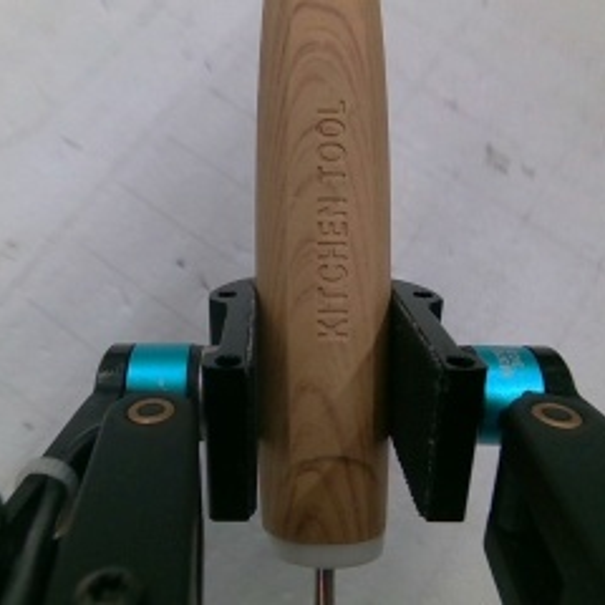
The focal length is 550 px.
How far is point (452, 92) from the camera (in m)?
0.164
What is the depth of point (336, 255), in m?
0.080
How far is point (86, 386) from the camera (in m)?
0.136
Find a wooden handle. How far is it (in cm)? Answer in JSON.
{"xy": [321, 144], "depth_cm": 8.2}
